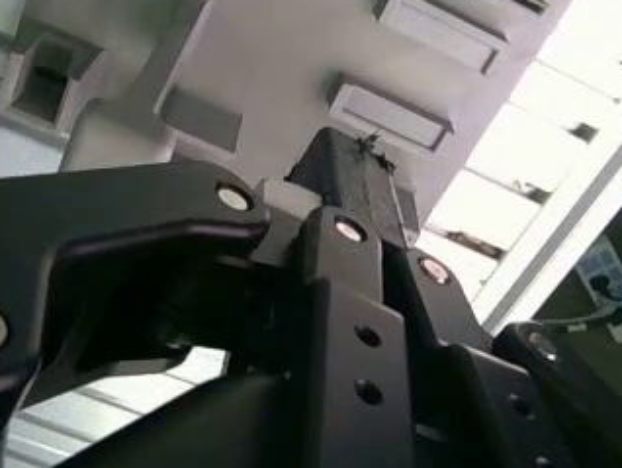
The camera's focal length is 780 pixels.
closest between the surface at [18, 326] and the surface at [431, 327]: The surface at [18, 326]
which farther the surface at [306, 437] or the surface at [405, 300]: The surface at [405, 300]
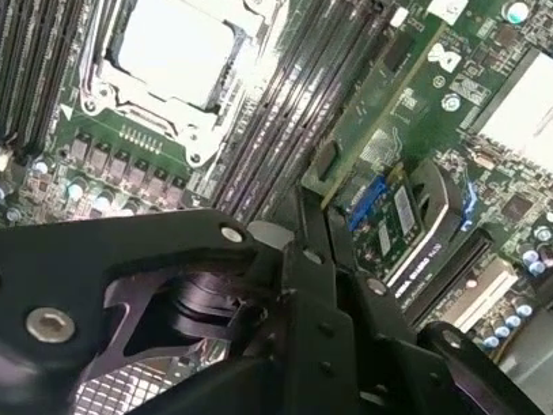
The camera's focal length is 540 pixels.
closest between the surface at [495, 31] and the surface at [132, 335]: The surface at [132, 335]
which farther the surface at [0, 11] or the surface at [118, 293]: The surface at [0, 11]
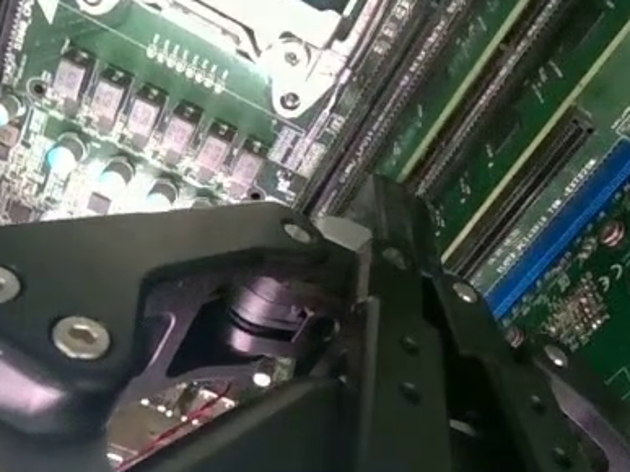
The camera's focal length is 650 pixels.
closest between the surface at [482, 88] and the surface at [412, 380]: The surface at [412, 380]
